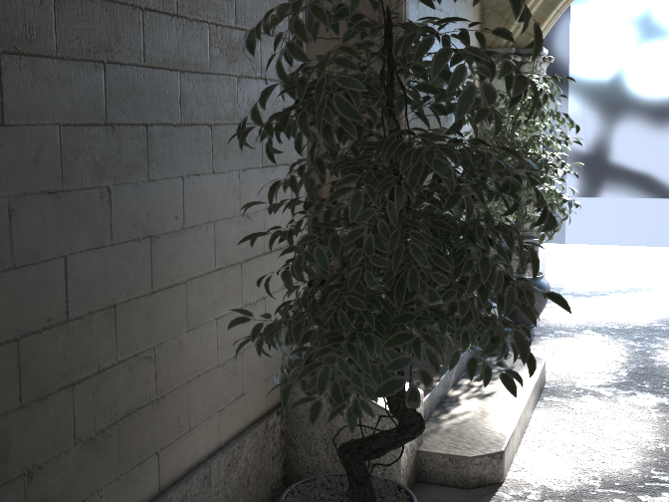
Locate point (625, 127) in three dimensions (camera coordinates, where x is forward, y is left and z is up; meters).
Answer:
(7.65, -2.49, 1.05)

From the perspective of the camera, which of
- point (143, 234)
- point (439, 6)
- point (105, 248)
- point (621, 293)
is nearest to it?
point (105, 248)

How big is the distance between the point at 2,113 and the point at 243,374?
1273 mm

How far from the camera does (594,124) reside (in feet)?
25.4

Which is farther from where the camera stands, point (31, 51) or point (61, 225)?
point (61, 225)

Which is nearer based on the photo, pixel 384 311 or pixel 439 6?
pixel 384 311

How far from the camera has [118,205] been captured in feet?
6.57

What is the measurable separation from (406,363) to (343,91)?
2.00 feet

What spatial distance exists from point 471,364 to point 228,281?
84cm

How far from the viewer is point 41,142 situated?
1.73m

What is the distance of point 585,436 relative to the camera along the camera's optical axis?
138 inches

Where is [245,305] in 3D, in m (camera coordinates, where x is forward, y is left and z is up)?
(2.67, 0.27, -0.16)

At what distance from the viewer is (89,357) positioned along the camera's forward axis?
1.92 metres

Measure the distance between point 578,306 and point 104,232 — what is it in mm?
4588

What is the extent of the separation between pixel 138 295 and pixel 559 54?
21.1 ft

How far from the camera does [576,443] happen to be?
3.43 metres

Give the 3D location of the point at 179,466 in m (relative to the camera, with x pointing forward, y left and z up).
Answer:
(2.32, 0.41, -0.57)

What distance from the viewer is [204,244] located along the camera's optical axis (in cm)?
241

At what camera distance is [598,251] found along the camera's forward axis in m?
8.51

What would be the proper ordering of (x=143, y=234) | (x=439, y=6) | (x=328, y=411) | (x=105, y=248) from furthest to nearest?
(x=439, y=6) → (x=328, y=411) → (x=143, y=234) → (x=105, y=248)

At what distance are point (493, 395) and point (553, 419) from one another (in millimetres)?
283

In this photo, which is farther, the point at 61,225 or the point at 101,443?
the point at 101,443

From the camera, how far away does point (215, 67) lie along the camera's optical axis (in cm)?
243
